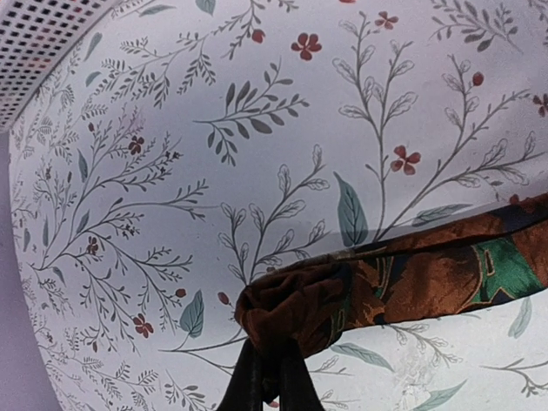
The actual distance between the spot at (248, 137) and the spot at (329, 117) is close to 4 cm.
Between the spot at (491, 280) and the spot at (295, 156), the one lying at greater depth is the spot at (295, 156).
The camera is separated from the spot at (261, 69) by 15 cm.
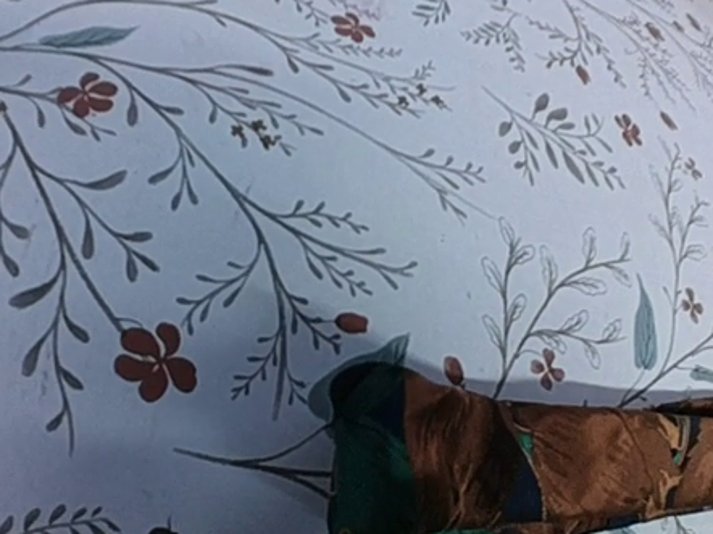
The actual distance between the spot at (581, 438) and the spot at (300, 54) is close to 14 cm.
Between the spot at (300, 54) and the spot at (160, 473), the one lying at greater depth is the spot at (300, 54).
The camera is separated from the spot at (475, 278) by 16 cm.
